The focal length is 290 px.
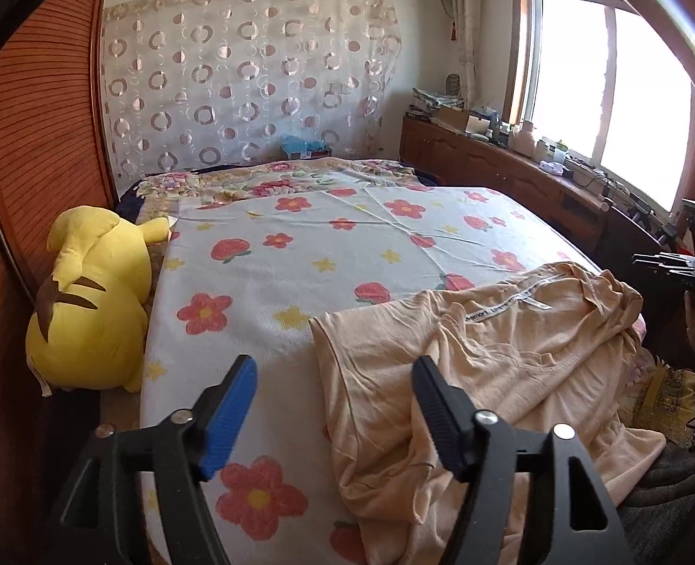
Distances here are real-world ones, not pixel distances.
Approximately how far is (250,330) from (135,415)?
0.327m

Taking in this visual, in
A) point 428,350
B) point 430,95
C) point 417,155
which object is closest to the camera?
point 428,350

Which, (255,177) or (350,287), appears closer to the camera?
(350,287)

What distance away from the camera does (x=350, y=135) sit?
6.413 ft

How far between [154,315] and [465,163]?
183.1cm

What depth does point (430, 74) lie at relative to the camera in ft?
5.997

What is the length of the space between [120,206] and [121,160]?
41.56 inches

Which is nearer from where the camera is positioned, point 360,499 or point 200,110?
point 360,499

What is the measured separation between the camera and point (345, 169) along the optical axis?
133.4cm

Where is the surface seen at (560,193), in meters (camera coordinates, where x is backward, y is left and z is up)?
(-1.061, -1.034, 0.433)

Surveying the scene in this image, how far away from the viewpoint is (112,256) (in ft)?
1.262

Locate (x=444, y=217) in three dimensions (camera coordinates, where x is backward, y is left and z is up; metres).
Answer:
(-0.412, -0.147, 0.098)

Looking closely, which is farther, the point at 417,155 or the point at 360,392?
the point at 417,155

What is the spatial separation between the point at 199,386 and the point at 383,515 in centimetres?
14.6

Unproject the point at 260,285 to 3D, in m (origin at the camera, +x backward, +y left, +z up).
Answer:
(-0.262, 0.082, -0.002)

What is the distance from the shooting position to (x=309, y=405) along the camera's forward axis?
0.175m

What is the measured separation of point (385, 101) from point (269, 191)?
4.672ft

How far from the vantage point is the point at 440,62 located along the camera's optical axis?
177.0 cm

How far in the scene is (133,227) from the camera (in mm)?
461

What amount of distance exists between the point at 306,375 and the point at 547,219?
147.8 cm

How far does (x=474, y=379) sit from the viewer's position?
0.176m

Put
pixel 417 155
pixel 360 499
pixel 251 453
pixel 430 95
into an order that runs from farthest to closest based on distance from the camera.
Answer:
1. pixel 417 155
2. pixel 430 95
3. pixel 251 453
4. pixel 360 499

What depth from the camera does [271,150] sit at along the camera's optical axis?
183.3 centimetres
